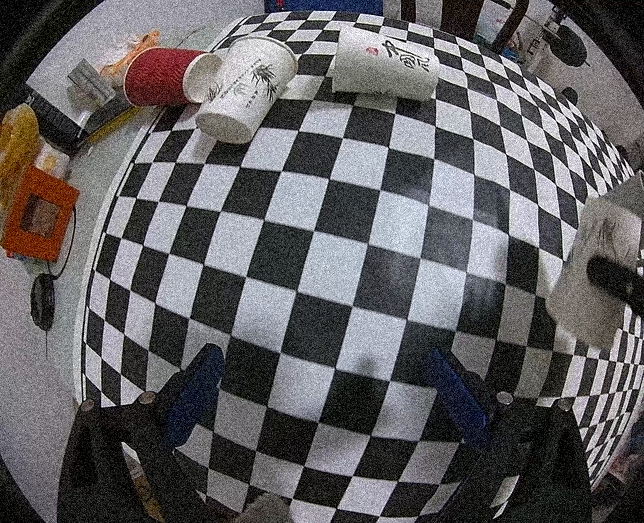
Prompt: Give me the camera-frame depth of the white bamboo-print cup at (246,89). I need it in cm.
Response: 14.0

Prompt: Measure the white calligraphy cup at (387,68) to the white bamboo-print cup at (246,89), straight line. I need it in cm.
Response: 11.0

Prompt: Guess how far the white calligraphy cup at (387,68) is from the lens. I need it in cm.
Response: 14.0

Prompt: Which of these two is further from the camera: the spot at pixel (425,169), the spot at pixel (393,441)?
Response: spot at pixel (425,169)

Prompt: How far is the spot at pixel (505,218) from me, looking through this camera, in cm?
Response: 15.9

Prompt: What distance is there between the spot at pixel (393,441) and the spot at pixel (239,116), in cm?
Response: 26.0

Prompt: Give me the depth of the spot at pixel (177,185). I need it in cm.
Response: 18.5

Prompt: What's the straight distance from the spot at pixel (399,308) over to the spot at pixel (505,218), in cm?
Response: 12.1

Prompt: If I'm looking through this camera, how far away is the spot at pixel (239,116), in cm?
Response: 14.5

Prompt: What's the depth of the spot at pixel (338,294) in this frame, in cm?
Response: 16.1

